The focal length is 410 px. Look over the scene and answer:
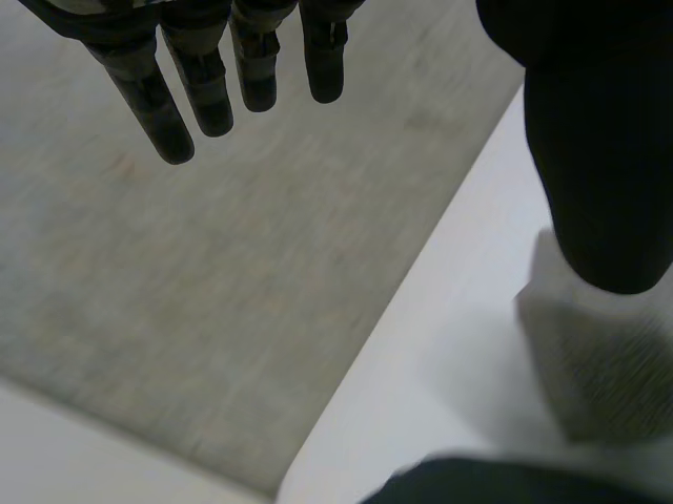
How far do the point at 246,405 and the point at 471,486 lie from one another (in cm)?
44.0

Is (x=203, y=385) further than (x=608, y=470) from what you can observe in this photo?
Yes

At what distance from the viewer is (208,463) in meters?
0.59

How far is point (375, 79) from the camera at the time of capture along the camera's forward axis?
0.59 meters

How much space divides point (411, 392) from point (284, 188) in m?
0.32

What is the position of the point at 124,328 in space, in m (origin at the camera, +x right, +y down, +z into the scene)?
(-0.287, 0.098, 0.553)

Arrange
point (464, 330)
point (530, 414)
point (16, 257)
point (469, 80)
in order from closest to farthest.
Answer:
point (530, 414), point (464, 330), point (16, 257), point (469, 80)

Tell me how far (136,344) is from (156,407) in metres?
0.09

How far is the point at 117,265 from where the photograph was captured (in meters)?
0.54

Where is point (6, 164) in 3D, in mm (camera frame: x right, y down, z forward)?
(-410, -113, 508)

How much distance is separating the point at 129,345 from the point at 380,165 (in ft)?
1.41

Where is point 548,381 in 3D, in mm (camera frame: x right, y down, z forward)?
(146, 88, 285)

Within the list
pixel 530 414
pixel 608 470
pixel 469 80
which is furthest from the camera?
pixel 469 80

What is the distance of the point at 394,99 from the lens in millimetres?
595

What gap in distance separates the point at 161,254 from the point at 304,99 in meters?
0.29

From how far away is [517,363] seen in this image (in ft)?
1.05

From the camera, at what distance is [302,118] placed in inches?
22.53

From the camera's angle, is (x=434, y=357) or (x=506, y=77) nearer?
(x=434, y=357)

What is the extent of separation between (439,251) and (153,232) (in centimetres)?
38.6

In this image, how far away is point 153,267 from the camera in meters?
0.55

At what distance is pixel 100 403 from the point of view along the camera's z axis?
0.56 meters

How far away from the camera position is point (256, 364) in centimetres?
59.2
